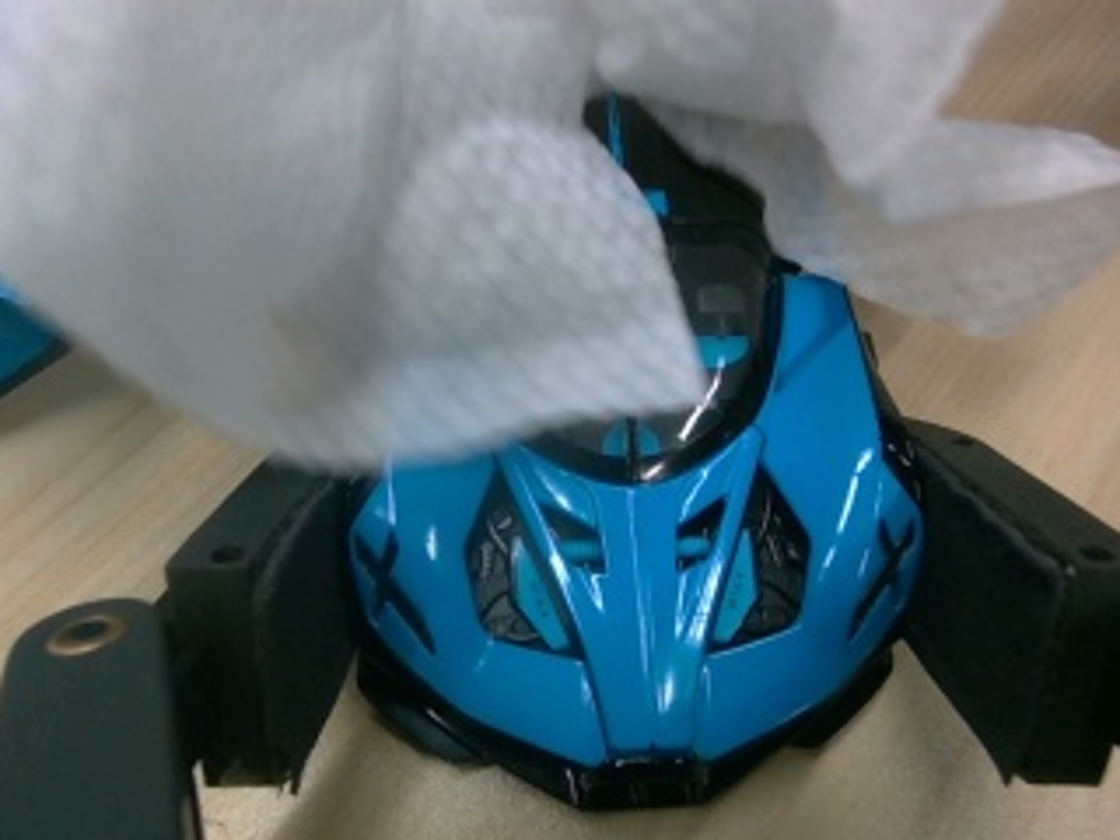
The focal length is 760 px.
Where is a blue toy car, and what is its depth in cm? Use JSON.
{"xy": [635, 579], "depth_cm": 8.4}
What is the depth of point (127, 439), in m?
0.114
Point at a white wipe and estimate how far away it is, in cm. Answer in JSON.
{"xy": [295, 194], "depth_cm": 7.5}
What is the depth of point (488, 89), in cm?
7.4
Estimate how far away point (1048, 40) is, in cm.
17.3
